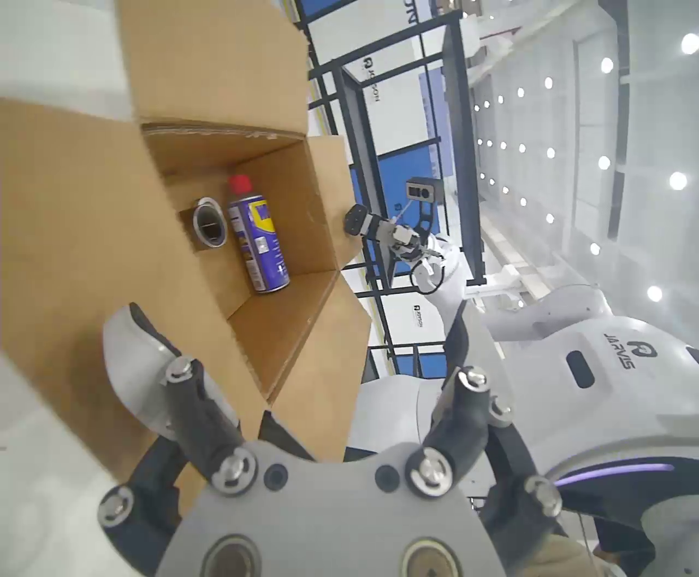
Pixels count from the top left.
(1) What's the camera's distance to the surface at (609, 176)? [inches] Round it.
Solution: about 134 in
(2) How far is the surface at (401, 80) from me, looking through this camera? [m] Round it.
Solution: about 2.52 m
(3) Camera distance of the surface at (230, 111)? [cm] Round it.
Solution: about 22 cm
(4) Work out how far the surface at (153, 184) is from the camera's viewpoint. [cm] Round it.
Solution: about 15 cm
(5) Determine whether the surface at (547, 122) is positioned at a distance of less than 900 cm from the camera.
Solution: yes
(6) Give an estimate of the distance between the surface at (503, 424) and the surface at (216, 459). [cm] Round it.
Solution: about 8 cm
